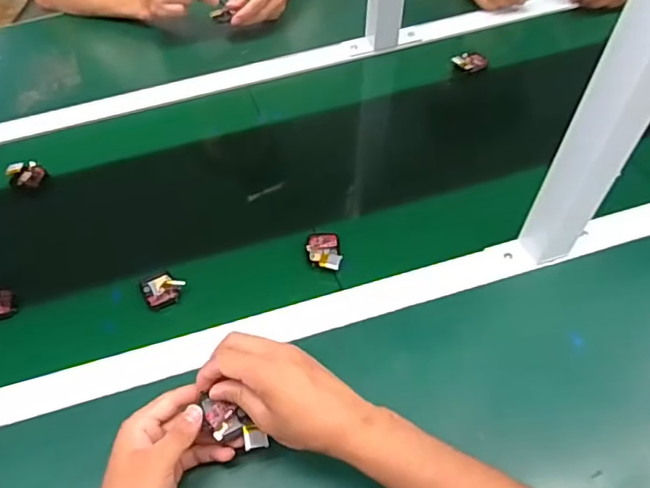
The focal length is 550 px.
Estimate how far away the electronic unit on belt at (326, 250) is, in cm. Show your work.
Opposite edges: (324, 233), (324, 270)
True size ≈ 4.2 cm
Apparent size = 270 - 233 = 37 px
Depth = focal length · true size / apparent size = 550 · 4.2 / 37 = 62.4 cm
